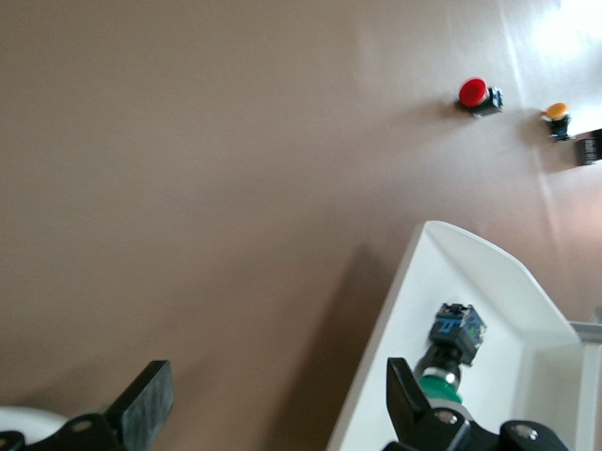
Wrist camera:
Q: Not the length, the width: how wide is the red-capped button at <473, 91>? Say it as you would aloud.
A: Four centimetres.
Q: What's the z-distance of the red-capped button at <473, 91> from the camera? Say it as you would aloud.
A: Fifty-one centimetres.
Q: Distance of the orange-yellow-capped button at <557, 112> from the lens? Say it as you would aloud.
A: Seventy-three centimetres.
